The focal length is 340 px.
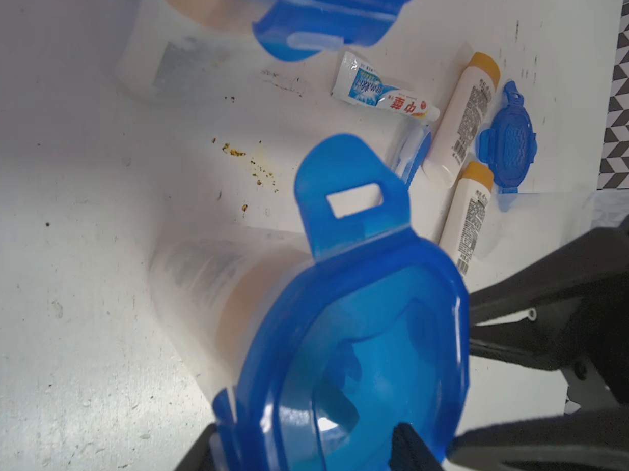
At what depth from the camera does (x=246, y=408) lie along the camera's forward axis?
0.075 meters

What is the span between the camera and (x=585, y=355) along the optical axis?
0.510 ft

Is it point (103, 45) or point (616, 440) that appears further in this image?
point (103, 45)

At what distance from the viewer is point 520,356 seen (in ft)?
0.522

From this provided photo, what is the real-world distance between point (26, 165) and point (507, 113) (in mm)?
419

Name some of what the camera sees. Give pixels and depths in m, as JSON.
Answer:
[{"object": "spare lid", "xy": [506, 145], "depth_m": 0.384}, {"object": "toothbrush", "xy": [411, 150], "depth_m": 0.294}, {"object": "toothpaste tube", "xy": [383, 89], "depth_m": 0.262}]

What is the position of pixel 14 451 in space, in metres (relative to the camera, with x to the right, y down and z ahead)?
(-0.148, 0.100, 0.158)

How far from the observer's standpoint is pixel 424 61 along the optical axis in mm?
309

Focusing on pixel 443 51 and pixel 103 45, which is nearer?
pixel 103 45

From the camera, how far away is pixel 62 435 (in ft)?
0.557

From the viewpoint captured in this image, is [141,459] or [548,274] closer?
[548,274]

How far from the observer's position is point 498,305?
0.136 m

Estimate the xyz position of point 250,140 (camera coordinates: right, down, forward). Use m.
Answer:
(-0.041, -0.057, 0.218)

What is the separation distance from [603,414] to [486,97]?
28.8 centimetres

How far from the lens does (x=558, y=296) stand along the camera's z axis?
0.439 ft

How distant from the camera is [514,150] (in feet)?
1.297

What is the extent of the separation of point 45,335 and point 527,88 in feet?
1.655

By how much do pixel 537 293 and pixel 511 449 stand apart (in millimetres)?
53
